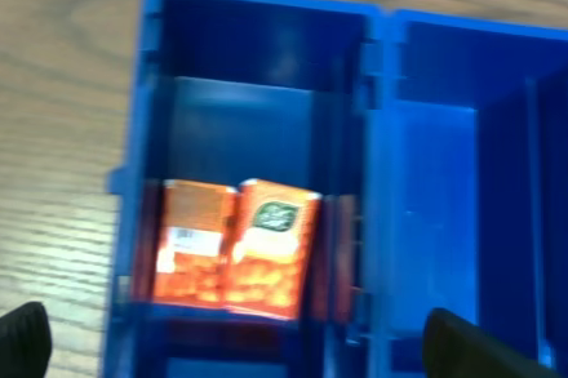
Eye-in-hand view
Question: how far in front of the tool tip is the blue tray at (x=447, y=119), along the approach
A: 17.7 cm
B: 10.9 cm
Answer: A

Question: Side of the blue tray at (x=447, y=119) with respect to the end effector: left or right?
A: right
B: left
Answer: A

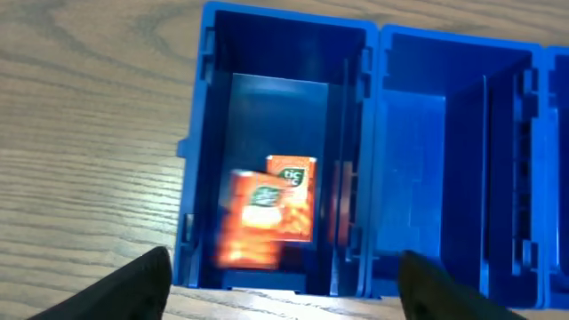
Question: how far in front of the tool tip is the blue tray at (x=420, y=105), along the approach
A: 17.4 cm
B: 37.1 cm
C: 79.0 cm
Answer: A

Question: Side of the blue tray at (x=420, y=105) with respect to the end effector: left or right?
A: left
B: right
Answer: B

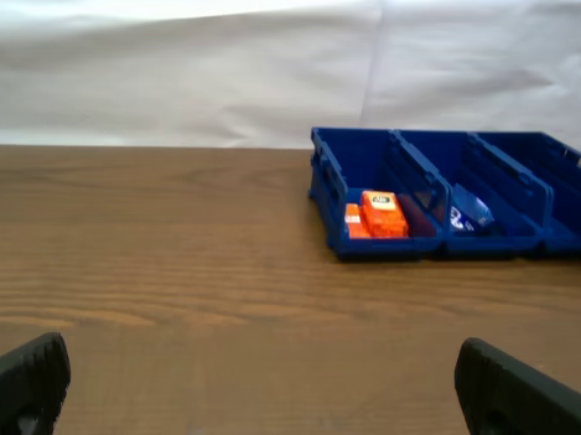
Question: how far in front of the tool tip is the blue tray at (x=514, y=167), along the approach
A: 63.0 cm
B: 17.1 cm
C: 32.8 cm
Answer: C

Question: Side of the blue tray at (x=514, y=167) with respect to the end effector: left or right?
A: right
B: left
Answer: A

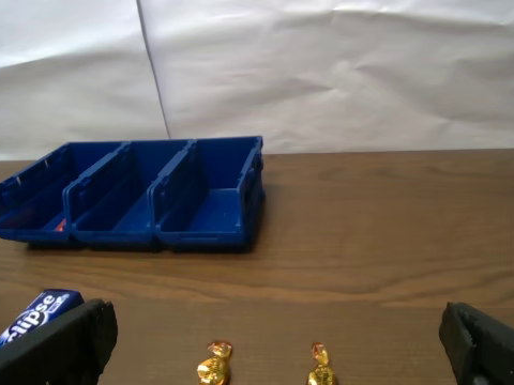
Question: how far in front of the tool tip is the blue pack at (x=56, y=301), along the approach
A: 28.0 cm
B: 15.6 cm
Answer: B

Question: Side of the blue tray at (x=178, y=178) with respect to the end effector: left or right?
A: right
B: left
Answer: B

